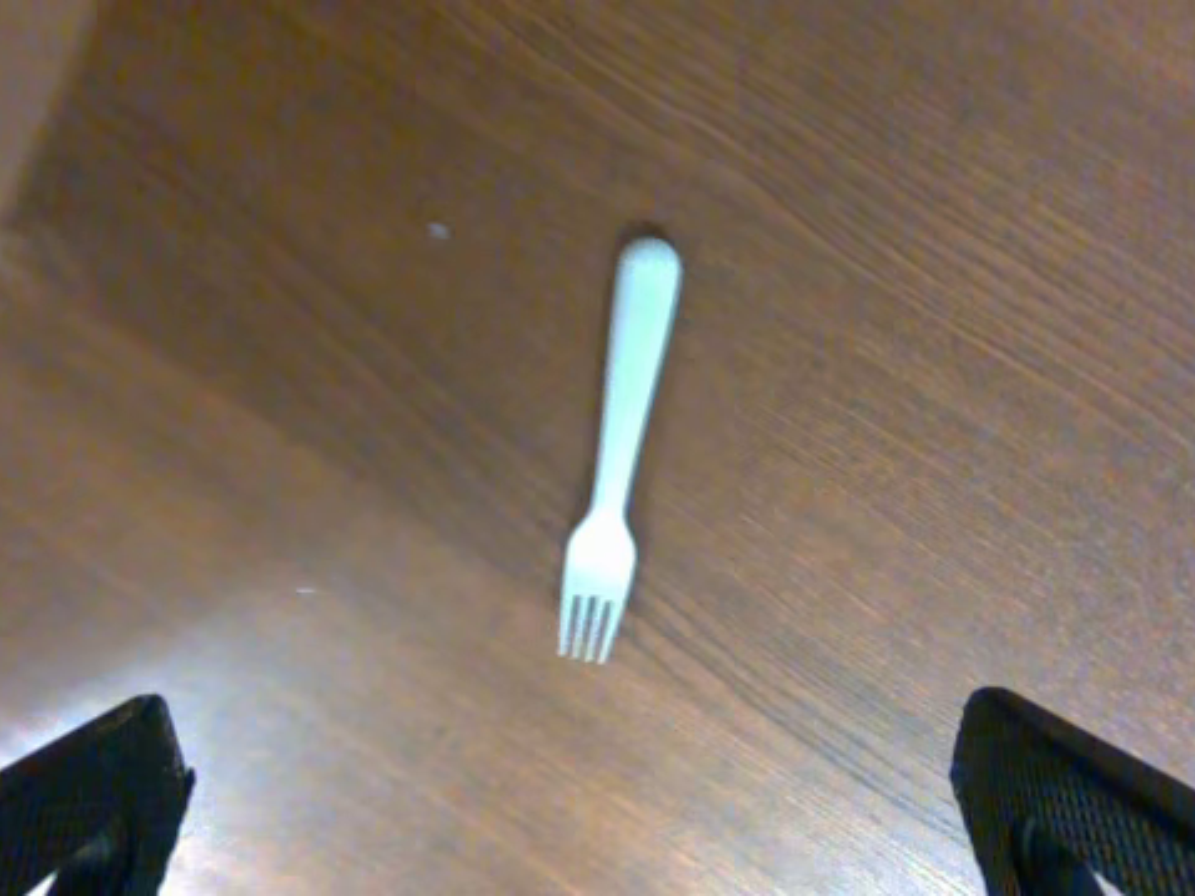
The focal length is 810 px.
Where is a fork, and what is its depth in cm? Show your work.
Position in the image: (601, 556)
Edges: (583, 657), (658, 241)
Apparent size = √((658 - 583)² + (657 - 241)²) = 423 px
Real size ≈ 16.6 cm
Distance from the camera = focal length · real size / apparent size = 810 · 16.6 / 423 = 31.8 cm
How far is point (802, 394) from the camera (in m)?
0.30
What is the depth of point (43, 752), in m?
0.08
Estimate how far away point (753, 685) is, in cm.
31.8
